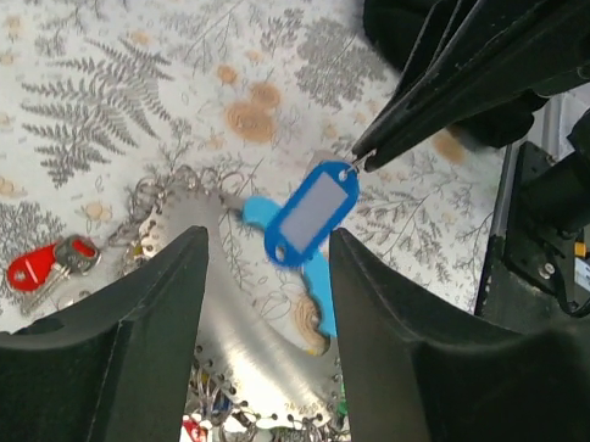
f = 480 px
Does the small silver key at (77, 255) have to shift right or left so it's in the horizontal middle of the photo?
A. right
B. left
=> A. right
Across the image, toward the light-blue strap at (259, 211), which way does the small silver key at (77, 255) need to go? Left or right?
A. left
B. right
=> B. right
